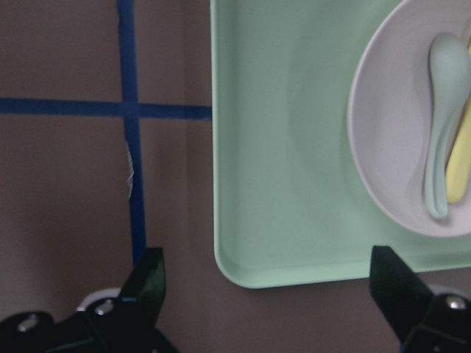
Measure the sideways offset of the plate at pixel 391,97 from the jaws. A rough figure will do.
4 inches right or so.
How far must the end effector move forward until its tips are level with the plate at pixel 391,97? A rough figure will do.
5 inches from the fingertips.
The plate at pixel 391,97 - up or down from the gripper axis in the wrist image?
Up from the camera's view.
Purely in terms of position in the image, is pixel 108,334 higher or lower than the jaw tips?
In the image, pixel 108,334 appears lower than the jaw tips.
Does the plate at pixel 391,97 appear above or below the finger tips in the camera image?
In the camera image, the plate at pixel 391,97 is above the finger tips.
